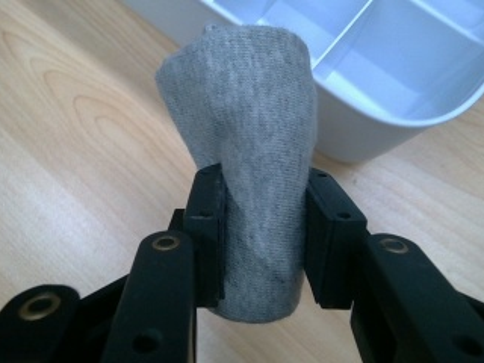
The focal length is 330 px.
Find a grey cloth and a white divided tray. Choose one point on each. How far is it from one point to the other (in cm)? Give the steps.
Grey cloth: pixel (235, 82), depth: about 8.2 cm
White divided tray: pixel (412, 56), depth: about 18.8 cm
Gap across the image: about 11.2 cm
Depth gap = 18.8 - 8.2 = 10.6 cm
Straight-line distance = sqrt(gap across the image^2 + depth gap^2) = sqrt(11.2^2 + 10.6^2) = 15.4 cm
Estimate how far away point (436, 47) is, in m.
0.173
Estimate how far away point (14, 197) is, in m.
0.206
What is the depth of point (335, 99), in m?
0.134
